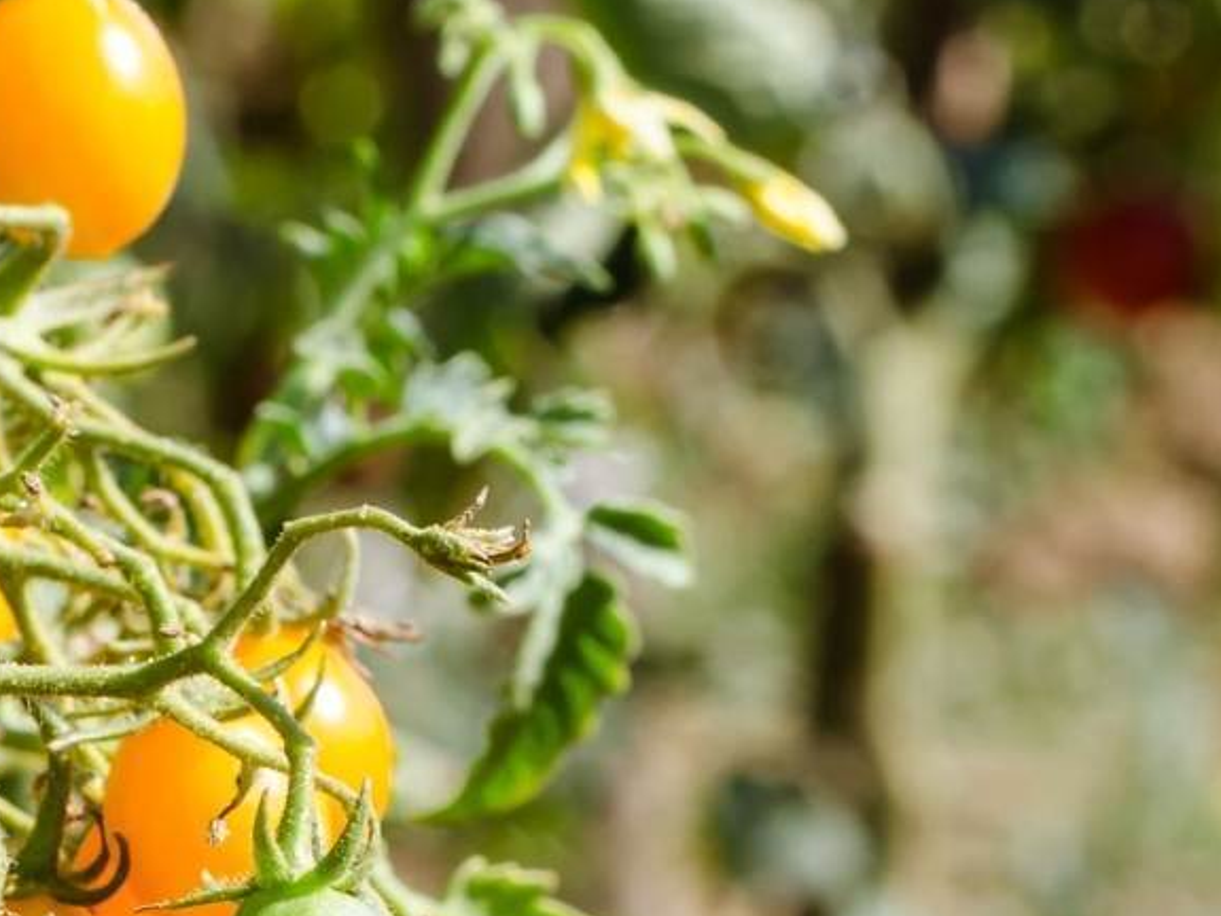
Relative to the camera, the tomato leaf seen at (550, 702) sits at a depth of 51.6 centimetres.
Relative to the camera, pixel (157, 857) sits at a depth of 41.4 centimetres.
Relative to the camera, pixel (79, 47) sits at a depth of 47.3 centimetres.
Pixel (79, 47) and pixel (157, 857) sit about 9.9 centimetres from each other.
